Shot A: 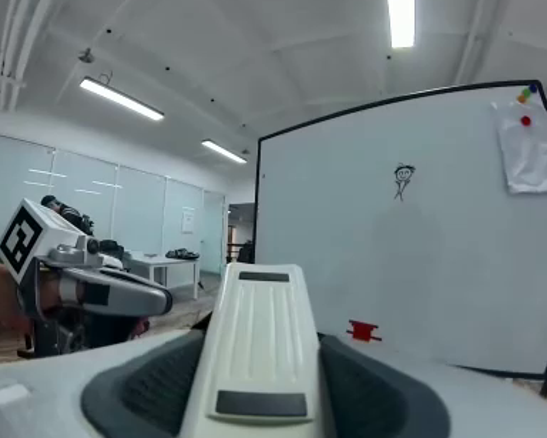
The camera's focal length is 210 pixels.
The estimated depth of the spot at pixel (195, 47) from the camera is 2.7 metres.
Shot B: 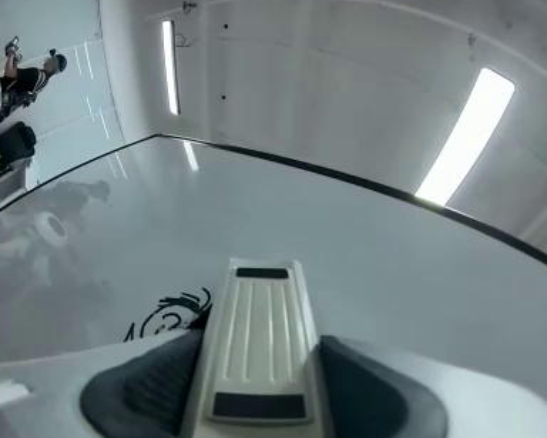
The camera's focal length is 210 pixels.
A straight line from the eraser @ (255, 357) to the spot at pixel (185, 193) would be 0.3 metres long.
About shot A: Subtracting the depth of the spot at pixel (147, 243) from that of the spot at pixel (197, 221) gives 1.3 metres.
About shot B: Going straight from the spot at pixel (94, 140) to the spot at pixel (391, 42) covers 4.8 metres.
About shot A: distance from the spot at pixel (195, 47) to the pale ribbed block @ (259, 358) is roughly 3.9 metres
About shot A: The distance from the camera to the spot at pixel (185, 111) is 4.2 metres.
